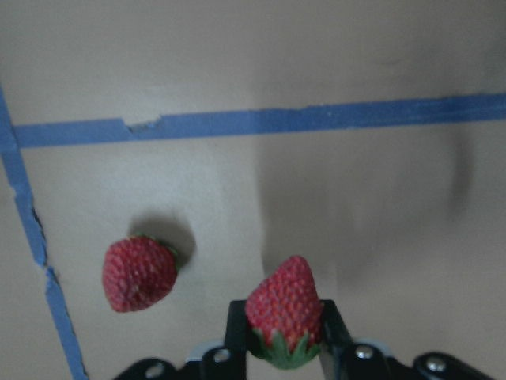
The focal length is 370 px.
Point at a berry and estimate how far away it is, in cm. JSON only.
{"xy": [139, 272], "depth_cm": 14.7}
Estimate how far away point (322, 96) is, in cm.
14.0
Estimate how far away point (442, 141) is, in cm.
14.2
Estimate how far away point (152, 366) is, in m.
0.10
